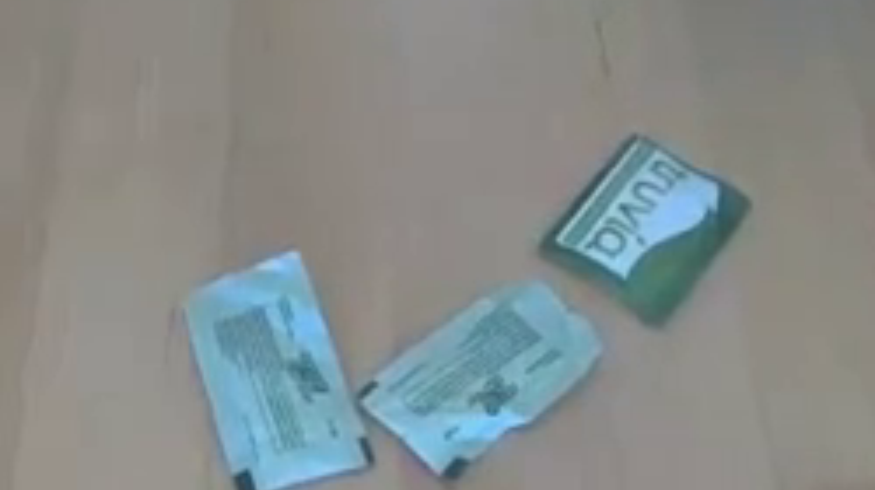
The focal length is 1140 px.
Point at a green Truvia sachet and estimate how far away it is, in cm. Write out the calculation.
Location: (638, 236)
Opposite edges: (588, 183), (700, 267)
Span in the image = sqrt((700 - 588)**2 + (267 - 183)**2) = 140 px
Physical span ~ 3.9 cm
Distance from the camera = focal length * physical span / span in the image = 1140 * 3.9 / 140 = 31.8 cm
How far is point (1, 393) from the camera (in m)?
0.29
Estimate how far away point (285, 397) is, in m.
0.29
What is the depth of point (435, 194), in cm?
32.0
